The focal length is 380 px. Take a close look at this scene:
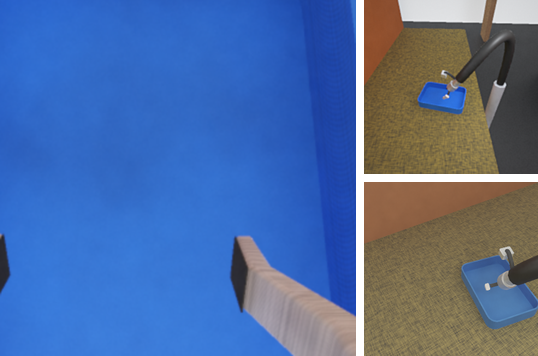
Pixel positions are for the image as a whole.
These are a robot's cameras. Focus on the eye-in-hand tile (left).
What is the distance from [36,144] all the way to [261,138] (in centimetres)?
12.4

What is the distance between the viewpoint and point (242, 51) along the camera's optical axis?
22.2 cm

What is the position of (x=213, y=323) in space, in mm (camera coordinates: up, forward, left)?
(-75, 199, -18)

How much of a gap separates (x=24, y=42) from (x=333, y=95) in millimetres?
170

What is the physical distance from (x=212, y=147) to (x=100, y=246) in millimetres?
81

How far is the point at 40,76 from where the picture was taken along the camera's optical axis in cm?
20.7

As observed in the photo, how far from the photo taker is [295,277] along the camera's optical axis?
8.14 inches

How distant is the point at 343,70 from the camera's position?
18.7 cm

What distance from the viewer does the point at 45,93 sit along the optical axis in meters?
0.206

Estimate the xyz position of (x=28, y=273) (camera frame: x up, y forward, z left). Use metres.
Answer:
(-0.050, 0.192, 0.078)

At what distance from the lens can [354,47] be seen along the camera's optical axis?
178 millimetres

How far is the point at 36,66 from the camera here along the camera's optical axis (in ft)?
0.682

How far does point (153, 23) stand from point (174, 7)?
1.6cm

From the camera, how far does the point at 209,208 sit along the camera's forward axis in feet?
0.679
